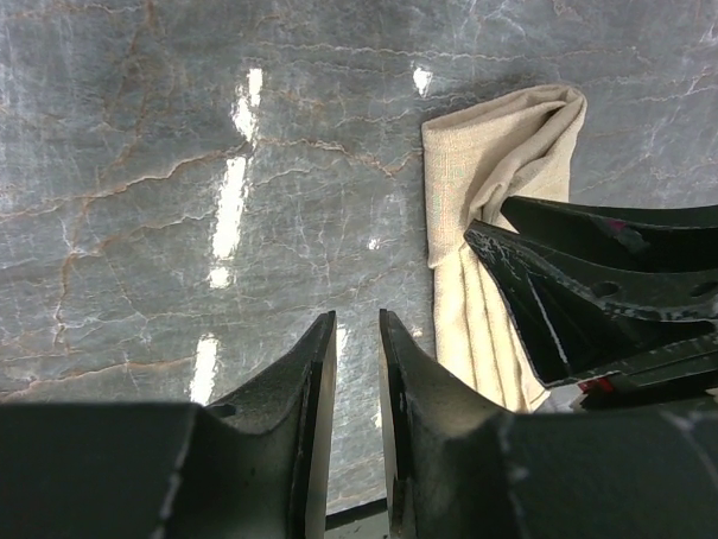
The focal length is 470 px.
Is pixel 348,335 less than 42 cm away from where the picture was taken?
Yes
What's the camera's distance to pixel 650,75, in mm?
Pixel 650,75 sits about 270 mm away.
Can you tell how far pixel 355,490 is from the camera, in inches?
Around 14.8 in.
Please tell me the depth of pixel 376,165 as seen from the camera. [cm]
That's 21.7 cm.
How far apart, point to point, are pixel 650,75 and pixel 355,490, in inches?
Somewhere around 14.1 in.
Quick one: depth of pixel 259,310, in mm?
Approximately 231 mm.
